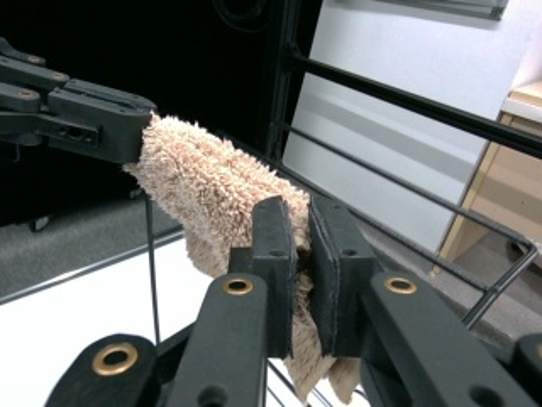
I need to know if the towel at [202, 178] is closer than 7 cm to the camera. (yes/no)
No

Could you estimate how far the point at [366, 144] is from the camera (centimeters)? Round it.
It's 153 cm away.

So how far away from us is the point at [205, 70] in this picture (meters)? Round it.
Its depth is about 1.37 m.

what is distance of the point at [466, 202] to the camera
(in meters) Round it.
About 1.31 m.

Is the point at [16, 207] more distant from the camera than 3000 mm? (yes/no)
No

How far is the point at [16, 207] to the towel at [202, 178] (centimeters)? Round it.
Somewhere around 149 cm.

